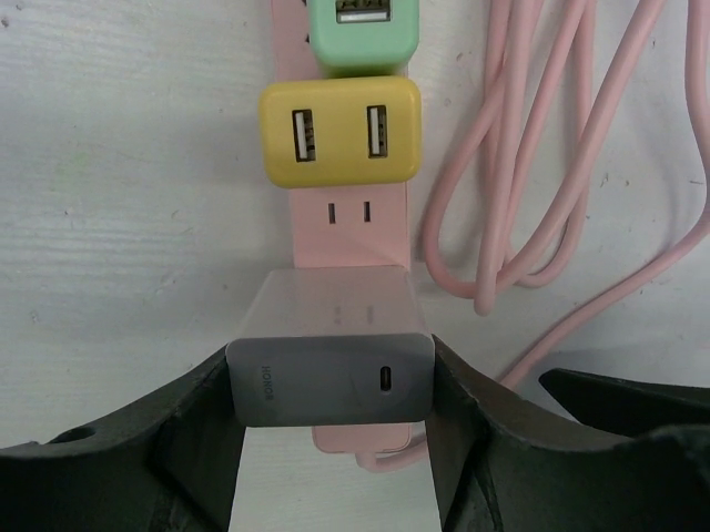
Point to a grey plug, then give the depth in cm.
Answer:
(328, 378), 11.3 cm

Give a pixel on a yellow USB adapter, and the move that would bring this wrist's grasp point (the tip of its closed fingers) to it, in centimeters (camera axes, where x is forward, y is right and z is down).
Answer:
[341,134], offset (-2.6, 0.2, -6.3)

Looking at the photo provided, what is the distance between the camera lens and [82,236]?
0.162 metres

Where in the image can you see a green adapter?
(364, 33)

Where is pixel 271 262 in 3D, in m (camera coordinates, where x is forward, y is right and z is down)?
(0.185, -0.039, -0.003)

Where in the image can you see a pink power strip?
(350,228)

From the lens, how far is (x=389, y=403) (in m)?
0.116

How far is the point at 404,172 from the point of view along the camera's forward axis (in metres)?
0.127

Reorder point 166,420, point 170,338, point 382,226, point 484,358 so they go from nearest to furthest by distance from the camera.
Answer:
point 166,420 < point 382,226 < point 170,338 < point 484,358

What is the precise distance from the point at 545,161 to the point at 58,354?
0.754 feet

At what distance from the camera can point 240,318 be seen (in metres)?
0.188

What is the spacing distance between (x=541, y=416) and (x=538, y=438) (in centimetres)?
1.8

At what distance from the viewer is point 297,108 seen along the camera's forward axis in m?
0.120

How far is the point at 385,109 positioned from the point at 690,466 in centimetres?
10.8

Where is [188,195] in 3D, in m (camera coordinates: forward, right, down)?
(0.168, -0.068, -0.029)

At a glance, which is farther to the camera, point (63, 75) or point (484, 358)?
point (484, 358)

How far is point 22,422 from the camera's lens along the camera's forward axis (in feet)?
0.580

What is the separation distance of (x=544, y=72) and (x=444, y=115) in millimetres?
47

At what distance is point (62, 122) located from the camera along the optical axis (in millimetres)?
150

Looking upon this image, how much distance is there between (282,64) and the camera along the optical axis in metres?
0.149

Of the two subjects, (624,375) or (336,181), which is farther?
(624,375)
